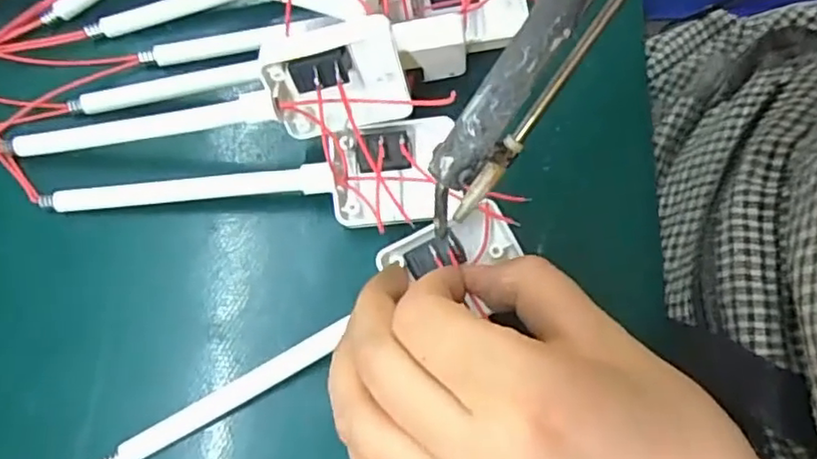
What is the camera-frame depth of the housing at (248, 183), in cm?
23.9
